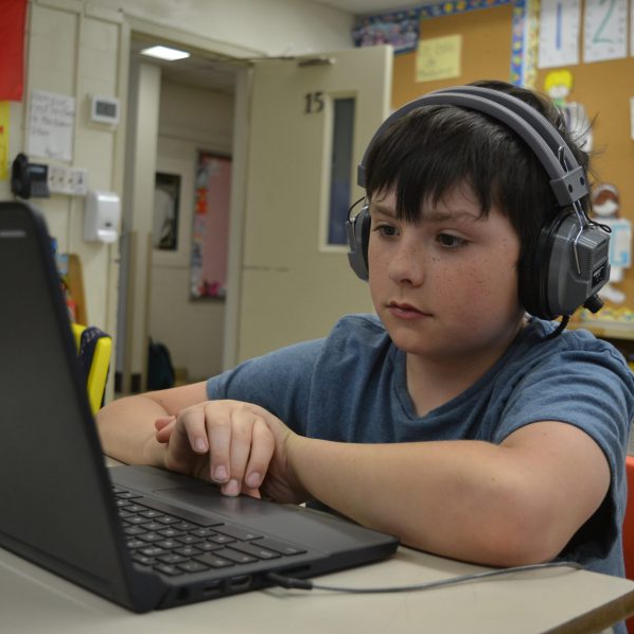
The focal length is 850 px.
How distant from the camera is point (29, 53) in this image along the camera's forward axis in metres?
3.62

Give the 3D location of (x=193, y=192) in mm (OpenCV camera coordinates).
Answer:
(-999, -1007, 6914)

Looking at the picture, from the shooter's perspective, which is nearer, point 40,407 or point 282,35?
point 40,407

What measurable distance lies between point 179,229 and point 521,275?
6.11 meters

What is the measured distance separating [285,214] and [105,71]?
45.6 inches

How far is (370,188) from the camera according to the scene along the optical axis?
3.31 feet

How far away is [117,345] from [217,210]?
66.7 inches

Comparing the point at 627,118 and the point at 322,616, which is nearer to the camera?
the point at 322,616

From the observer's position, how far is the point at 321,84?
4.32 metres

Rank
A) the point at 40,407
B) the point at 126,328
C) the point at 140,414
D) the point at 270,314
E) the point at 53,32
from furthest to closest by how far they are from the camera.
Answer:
the point at 126,328, the point at 270,314, the point at 53,32, the point at 140,414, the point at 40,407

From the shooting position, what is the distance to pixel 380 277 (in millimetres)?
943

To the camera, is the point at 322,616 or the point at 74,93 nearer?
the point at 322,616

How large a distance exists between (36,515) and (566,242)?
0.61 meters

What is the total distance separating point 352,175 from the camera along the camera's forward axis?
4250mm

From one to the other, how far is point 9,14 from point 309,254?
69.4 inches

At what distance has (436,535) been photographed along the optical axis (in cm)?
69

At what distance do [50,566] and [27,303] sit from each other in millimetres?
229

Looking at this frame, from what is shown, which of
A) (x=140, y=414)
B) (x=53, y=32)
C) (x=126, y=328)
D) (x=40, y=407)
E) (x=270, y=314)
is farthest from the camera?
(x=126, y=328)

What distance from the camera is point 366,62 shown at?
163 inches

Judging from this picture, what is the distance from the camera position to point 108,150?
3895mm

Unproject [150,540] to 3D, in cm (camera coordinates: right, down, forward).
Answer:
(-12, 17, 64)

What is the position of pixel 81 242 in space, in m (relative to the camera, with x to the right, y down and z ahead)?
(-1.05, -0.33, 3.82)

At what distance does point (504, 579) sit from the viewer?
0.65 meters
